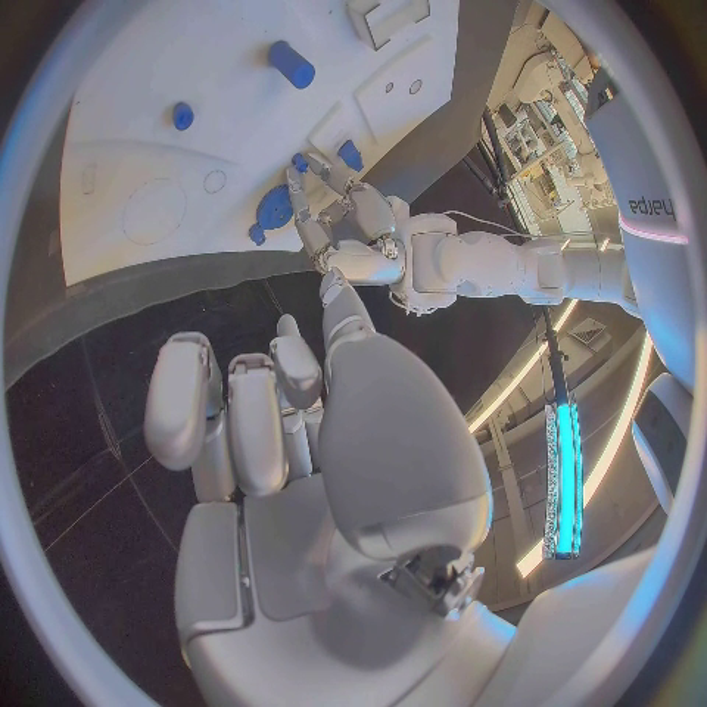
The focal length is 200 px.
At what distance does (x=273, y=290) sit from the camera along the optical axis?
0.961 meters

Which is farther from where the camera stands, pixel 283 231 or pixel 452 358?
pixel 452 358

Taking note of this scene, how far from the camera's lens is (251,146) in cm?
13.5

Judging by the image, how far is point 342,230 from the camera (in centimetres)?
45.2

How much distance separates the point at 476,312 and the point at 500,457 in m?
1.897

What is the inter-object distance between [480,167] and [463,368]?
0.912 m

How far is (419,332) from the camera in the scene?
1.084 meters

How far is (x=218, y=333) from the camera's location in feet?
2.233

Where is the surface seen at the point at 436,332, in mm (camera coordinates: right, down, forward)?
(528, -97, 1090)

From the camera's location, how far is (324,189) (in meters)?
0.279

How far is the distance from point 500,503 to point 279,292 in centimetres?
317.1

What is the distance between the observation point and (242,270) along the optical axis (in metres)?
0.311

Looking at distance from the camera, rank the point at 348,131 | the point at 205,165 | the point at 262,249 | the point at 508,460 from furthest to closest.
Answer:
1. the point at 508,460
2. the point at 262,249
3. the point at 348,131
4. the point at 205,165

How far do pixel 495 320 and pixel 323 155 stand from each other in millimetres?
1350

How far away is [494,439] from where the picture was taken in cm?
213.3

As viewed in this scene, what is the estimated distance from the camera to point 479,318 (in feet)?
3.568

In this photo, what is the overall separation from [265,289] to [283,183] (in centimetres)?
77.5

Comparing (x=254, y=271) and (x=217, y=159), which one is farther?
(x=254, y=271)

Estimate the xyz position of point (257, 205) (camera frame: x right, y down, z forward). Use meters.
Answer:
(-0.114, -0.151, 0.213)

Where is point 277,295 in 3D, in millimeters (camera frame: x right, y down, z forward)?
(-355, -238, 976)

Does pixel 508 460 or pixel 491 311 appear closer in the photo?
pixel 491 311

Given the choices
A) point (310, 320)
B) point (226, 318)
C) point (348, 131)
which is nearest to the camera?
point (348, 131)

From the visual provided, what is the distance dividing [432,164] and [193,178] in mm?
560
